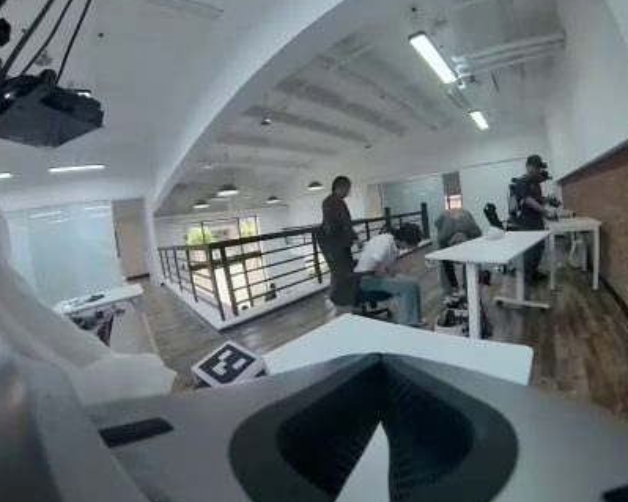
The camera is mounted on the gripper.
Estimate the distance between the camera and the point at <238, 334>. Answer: About 252 centimeters.
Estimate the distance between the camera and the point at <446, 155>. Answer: About 354 centimeters.
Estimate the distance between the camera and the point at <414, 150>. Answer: About 384 centimeters.
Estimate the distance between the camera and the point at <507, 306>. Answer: About 171 centimeters.
